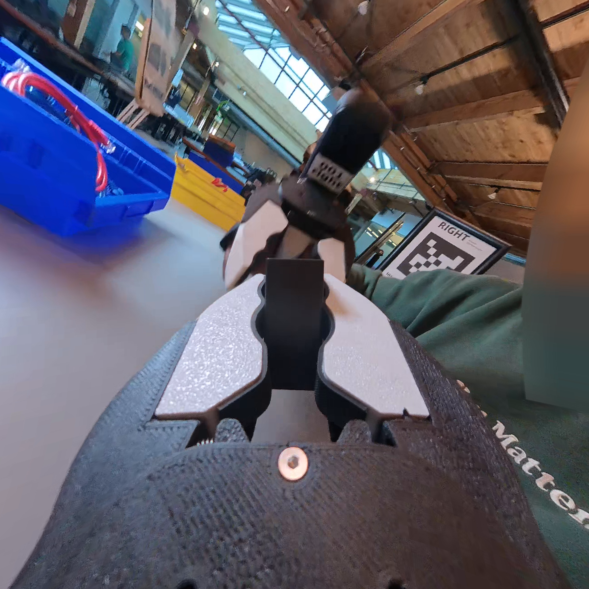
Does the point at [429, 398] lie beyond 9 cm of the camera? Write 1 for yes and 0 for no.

0

